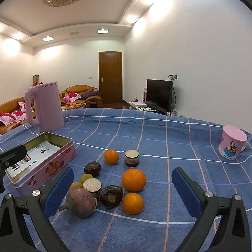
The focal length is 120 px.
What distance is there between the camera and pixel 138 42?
8.546 ft

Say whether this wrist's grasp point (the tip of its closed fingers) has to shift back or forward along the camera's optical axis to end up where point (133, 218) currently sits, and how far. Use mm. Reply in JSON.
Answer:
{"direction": "forward", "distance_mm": 20}

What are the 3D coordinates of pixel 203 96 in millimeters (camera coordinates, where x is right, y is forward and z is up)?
(874, 1111, 344)

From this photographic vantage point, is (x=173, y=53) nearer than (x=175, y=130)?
No

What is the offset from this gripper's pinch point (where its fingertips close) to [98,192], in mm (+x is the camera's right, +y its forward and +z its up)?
(-43, 49, -69)

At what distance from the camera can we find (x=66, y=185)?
0.274ft

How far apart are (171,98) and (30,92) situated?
1601 millimetres

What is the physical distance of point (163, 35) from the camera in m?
1.56

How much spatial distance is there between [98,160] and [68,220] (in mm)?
174

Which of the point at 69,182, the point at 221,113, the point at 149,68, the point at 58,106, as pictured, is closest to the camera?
the point at 69,182

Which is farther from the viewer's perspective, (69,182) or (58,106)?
(58,106)

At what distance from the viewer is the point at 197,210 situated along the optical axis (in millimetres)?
52

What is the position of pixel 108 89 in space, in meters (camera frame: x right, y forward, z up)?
(-0.640, 4.340, 1.398)

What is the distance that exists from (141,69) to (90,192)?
9.917ft

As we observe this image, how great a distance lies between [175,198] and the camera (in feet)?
0.58

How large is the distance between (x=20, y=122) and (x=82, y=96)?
202.9 cm

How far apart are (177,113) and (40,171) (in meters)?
1.65

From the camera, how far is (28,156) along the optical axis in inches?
10.57

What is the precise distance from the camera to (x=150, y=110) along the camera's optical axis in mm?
1957

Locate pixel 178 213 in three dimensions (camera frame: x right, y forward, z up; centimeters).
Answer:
(9.1, 14.7, -14.7)

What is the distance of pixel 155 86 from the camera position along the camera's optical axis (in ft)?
6.13

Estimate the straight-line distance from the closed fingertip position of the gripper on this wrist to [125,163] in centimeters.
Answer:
16.5

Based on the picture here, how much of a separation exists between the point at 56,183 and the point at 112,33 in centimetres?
476.7

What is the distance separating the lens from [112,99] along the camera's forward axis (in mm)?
4519

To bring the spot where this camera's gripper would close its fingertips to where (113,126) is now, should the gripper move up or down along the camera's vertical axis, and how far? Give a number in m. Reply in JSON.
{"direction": "up", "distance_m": 0.044}

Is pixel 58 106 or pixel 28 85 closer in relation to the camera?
pixel 58 106

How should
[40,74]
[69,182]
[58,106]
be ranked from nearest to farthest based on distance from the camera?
[69,182], [58,106], [40,74]
